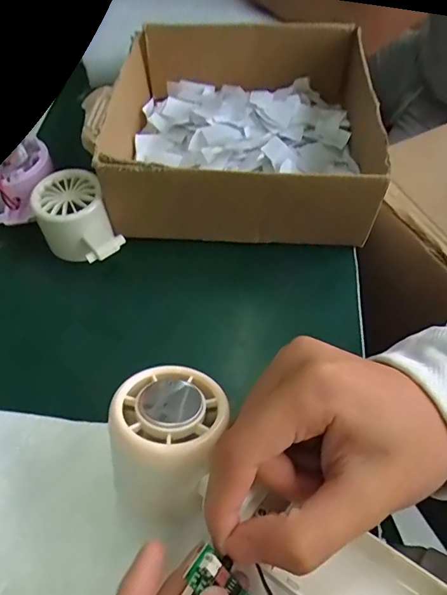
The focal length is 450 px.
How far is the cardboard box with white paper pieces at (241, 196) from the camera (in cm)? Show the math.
Edges: (93, 153), (389, 155)
Real size ≈ 25.0 cm
Size in pixels = √((389 − 93)² + (155 − 153)²) = 296 px
Depth = focal length × real size ÷ size in pixels = 450 × 25.0 ÷ 296 = 38.0 cm
